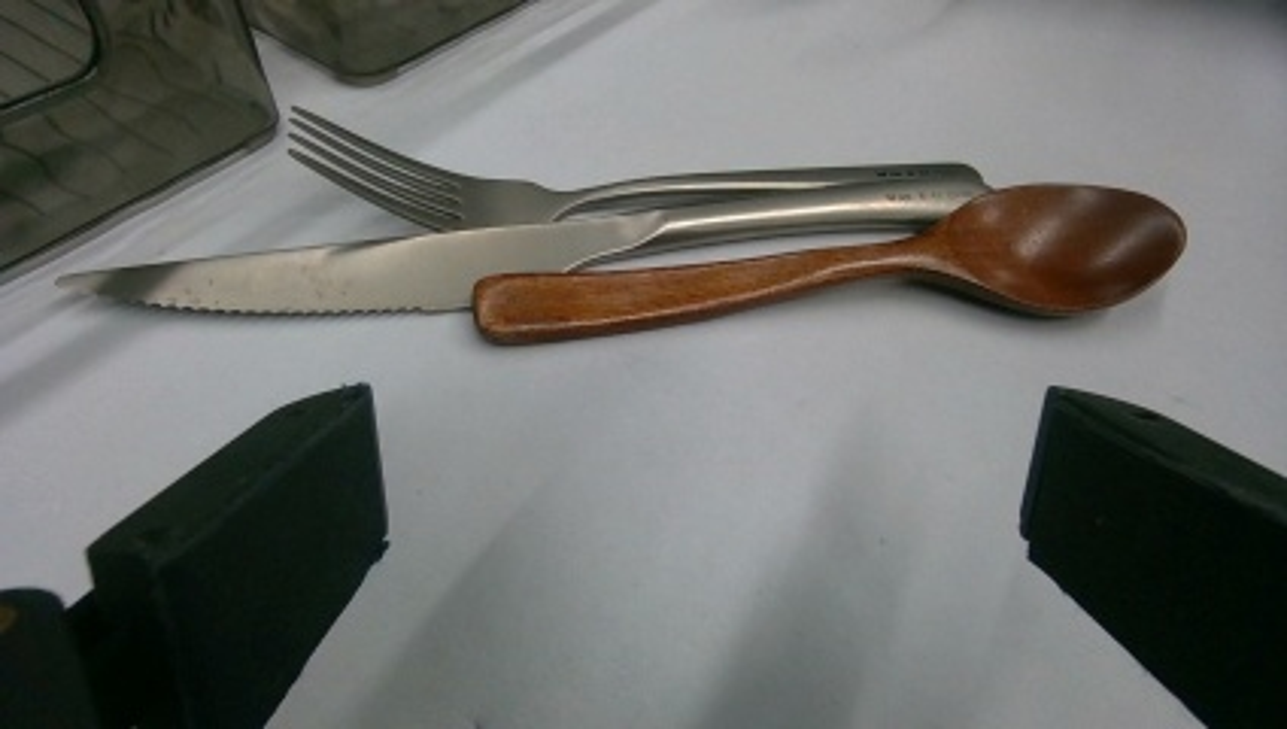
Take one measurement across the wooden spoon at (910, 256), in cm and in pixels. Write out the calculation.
True span: about 17.8 cm
Opposite edges: (482, 279), (1182, 243)
Span in the image = sqrt((1182 - 482)^2 + (279 - 243)^2) = 701 px
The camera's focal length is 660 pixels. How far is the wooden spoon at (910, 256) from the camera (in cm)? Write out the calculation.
Distance = focal length * true span / span in the image = 660 * 17.8 / 701 = 16.8 cm
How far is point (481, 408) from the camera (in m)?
0.136
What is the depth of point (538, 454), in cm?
13.2
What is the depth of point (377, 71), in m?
0.194
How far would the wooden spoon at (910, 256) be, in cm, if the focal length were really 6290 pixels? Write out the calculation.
Distance = focal length * true span / span in the image = 6290 * 17.8 / 701 = 159.7 cm
